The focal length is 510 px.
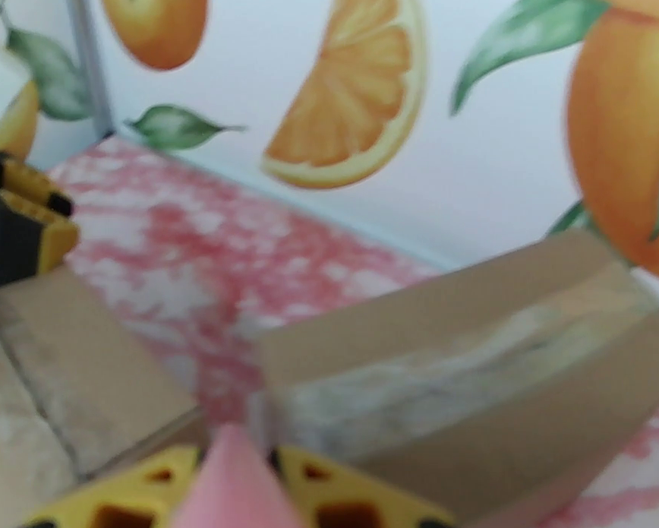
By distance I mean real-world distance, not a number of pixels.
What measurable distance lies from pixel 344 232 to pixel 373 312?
1.113 feet

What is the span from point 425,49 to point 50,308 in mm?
385

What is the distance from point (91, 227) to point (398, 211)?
0.383m

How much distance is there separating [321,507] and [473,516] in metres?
0.134

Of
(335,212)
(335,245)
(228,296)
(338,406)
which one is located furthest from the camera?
(335,212)

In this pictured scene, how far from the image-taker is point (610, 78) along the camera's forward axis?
344 mm

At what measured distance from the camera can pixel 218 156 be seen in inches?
28.20

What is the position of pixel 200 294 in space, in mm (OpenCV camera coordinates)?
(-132, 32, 508)

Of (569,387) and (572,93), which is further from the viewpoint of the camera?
(572,93)

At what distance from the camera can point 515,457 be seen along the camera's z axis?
0.192 metres

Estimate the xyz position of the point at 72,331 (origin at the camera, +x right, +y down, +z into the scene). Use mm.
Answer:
(-142, 40, 255)

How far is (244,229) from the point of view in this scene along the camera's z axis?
59.3cm

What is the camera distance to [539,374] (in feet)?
0.730

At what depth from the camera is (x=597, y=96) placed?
1.182ft

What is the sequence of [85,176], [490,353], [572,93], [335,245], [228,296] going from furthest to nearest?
[85,176] → [335,245] → [228,296] → [572,93] → [490,353]

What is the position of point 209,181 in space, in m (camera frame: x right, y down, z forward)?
(-0.164, -0.115, 0.683)

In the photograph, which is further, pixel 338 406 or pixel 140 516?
pixel 338 406

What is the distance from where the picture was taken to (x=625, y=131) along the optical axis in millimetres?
359

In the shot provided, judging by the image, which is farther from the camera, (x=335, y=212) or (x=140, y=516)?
(x=335, y=212)

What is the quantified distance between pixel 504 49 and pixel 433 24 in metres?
0.071

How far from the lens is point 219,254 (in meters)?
0.559

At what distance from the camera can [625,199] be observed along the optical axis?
389 millimetres

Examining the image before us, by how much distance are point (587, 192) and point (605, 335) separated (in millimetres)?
222
